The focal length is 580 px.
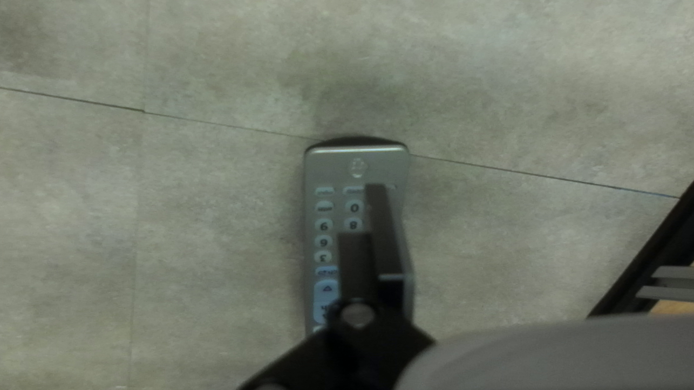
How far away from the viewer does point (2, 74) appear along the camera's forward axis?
0.248 m

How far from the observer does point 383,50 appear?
10.19 inches

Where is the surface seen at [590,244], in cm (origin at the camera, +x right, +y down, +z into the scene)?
(14.9, 3.0, 35.5)

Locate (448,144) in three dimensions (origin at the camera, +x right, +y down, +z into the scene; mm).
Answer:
(52, -26, 296)

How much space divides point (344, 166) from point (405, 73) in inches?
2.03

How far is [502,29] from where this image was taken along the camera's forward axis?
0.258 meters

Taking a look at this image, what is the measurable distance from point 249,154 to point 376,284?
188 millimetres

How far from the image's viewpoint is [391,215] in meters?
0.130

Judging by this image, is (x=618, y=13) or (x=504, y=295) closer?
(x=618, y=13)

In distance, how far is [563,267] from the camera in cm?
36.8

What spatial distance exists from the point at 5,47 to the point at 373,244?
7.97 inches

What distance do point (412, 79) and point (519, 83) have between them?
53 mm

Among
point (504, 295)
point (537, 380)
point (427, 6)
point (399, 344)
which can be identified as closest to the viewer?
point (537, 380)

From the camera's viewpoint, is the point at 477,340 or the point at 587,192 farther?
the point at 587,192

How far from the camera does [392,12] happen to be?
0.811ft

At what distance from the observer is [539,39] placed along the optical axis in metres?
0.263

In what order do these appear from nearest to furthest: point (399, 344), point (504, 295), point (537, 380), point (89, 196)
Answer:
1. point (537, 380)
2. point (399, 344)
3. point (89, 196)
4. point (504, 295)

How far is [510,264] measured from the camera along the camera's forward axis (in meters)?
0.361

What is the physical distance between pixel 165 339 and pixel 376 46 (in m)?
0.240

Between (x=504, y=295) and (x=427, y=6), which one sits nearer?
(x=427, y=6)

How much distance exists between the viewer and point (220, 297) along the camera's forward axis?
0.357 meters

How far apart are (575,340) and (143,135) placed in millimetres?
238

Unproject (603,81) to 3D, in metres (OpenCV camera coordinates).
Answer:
(0.124, -0.055, 0.281)
